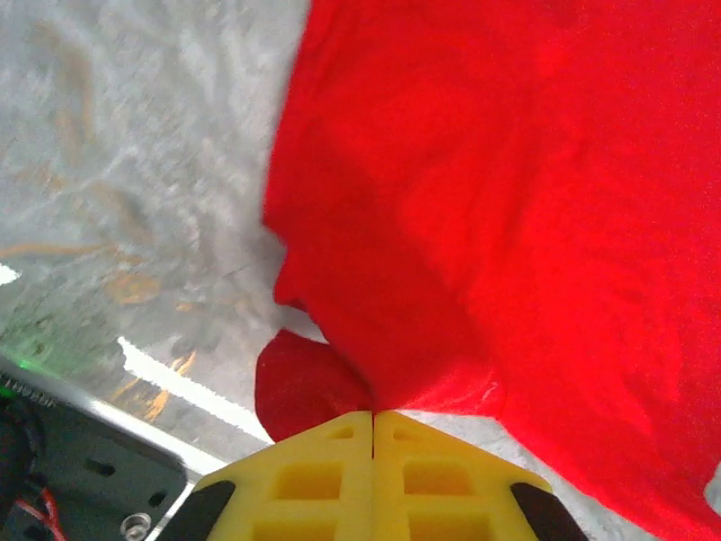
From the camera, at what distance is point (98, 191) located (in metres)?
0.20

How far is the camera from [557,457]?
1.147ft

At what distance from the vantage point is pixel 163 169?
0.21 metres

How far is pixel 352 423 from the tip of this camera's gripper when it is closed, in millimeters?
12

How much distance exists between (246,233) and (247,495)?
0.18 m

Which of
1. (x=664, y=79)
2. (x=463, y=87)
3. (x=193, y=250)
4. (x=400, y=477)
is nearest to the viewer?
(x=400, y=477)

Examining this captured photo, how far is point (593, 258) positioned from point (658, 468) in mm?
239

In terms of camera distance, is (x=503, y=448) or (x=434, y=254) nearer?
(x=434, y=254)

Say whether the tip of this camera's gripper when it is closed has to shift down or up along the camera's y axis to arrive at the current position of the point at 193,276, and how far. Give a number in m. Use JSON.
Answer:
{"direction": "up", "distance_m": 0.032}

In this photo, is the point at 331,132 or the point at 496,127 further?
the point at 496,127

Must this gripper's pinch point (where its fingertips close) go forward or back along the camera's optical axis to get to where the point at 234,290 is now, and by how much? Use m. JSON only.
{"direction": "forward", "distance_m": 0.140}

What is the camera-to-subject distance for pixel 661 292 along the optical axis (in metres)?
0.38

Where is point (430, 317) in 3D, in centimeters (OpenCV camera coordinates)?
(4.0, 2.9, 27.6)

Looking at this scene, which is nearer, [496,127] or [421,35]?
[421,35]

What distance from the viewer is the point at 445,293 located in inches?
11.04

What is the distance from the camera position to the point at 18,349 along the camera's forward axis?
0.20m

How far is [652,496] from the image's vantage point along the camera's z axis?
0.41 m

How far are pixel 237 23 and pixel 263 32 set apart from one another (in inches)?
0.49

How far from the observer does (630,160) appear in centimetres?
32.5

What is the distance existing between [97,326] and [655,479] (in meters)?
0.48

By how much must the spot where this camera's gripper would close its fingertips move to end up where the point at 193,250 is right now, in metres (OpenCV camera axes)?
(-0.088, -0.045, 0.128)

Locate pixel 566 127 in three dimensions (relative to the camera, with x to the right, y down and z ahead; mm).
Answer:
(134, -96, 294)

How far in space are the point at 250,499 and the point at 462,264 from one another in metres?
0.24

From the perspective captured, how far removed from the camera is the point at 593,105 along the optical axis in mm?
298

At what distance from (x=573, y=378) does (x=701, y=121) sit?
229 mm

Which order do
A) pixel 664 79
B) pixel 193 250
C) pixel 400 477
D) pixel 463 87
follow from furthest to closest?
pixel 664 79, pixel 463 87, pixel 193 250, pixel 400 477

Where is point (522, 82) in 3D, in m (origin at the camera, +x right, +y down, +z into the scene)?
(0.097, -0.117, 0.274)
